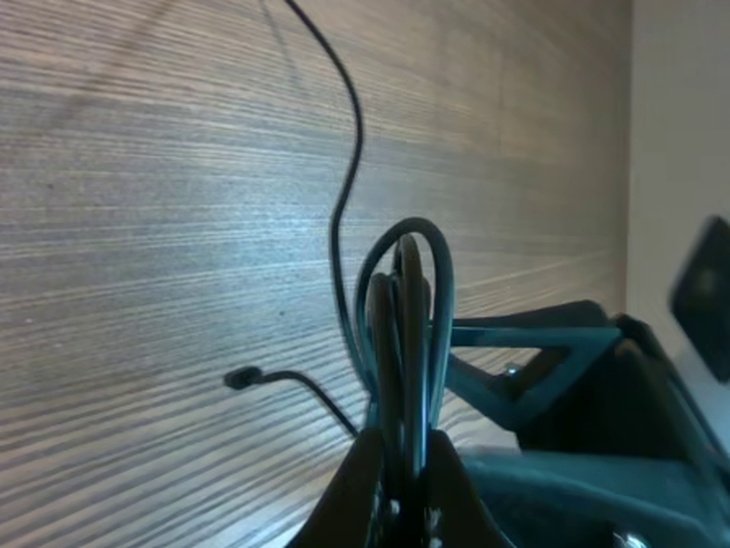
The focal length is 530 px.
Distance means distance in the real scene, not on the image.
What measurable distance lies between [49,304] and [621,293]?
0.848m

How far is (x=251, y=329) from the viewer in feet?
0.977

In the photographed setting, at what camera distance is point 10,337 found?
21.4 centimetres

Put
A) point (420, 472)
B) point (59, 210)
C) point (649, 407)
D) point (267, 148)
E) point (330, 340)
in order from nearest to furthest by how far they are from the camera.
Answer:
1. point (420, 472)
2. point (649, 407)
3. point (59, 210)
4. point (267, 148)
5. point (330, 340)

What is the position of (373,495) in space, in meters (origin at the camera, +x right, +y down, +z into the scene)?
(0.001, 0.029, 0.069)

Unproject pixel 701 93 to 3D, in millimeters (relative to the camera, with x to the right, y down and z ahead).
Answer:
(519, -278, 764)

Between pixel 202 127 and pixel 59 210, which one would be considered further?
pixel 202 127

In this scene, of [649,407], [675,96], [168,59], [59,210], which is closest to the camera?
[649,407]

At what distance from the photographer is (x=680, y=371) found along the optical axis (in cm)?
18.2

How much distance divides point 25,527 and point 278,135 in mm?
216

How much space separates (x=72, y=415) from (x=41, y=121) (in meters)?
0.121

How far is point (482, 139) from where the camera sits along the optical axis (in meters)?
0.473

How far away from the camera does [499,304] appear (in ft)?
1.708

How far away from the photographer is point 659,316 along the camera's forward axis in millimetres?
843

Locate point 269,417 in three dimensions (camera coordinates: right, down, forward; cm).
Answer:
(-5.5, 8.3, 31.2)

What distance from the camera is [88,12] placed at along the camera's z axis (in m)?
0.225

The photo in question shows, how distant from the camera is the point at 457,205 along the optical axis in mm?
450

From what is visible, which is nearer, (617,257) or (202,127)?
(202,127)

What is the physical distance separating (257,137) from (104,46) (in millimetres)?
84

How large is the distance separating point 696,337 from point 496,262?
348mm

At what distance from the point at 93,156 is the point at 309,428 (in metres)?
0.198

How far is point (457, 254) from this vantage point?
45.5 cm

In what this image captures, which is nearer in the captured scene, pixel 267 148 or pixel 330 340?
pixel 267 148
